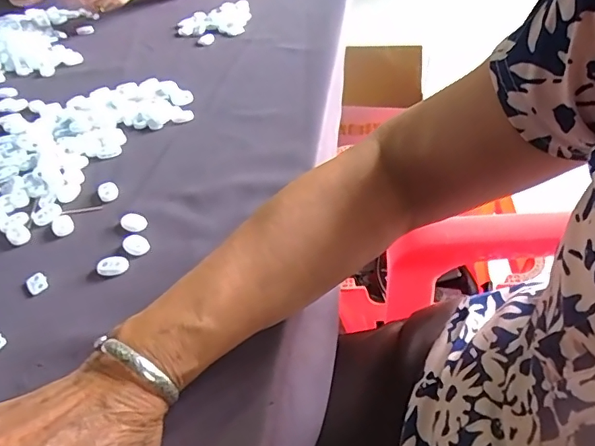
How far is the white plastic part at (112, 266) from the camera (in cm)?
38.3
